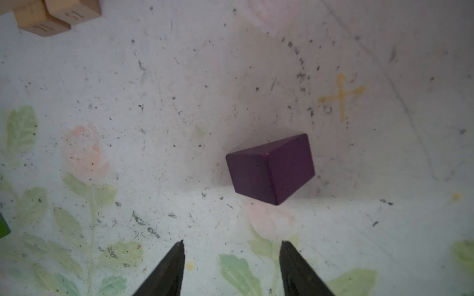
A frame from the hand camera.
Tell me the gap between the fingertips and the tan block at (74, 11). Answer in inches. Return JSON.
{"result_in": 6.7}
